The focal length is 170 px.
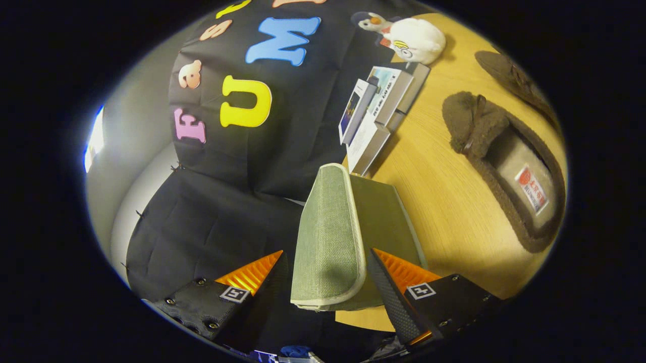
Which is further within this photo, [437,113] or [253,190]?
[253,190]

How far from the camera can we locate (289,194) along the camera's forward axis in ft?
3.71

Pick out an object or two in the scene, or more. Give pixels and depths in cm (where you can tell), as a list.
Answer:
- wooden table (434, 196): 22.4 cm
- brown fuzzy shoe (504, 166)
- white plush toy (411, 38)
- grey-green fabric storage box (391, 222): 25.0 cm

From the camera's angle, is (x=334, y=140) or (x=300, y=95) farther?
(x=334, y=140)

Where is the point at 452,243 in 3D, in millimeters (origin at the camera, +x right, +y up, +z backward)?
(168, -87, -164)

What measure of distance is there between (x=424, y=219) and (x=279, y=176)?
91.7 cm

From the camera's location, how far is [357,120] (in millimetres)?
433

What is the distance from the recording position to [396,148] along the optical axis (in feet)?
1.15

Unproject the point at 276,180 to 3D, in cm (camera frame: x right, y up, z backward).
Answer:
(-33.3, 5.3, -103.8)

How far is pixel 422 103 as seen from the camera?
26.3 cm

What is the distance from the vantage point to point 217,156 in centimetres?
90.9

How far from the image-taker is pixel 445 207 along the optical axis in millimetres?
196

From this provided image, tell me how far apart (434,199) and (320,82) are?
2.256ft

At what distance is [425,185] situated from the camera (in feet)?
0.82

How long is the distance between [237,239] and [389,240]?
0.89m

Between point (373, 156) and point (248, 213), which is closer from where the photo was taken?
point (373, 156)

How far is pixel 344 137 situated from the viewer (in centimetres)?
48.3

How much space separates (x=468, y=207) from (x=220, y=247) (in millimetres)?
1040
